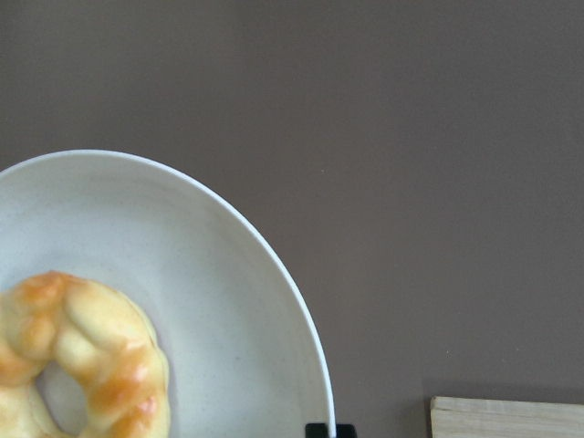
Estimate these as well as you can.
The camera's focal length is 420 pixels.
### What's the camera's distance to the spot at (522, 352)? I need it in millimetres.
276 mm

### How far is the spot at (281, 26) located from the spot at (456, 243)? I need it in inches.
7.8 in

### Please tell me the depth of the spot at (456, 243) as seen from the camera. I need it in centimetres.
28.3 cm

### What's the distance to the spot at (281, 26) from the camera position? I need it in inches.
12.2 in

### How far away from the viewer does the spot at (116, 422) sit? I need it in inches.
7.0 in

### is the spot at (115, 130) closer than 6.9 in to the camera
Nope

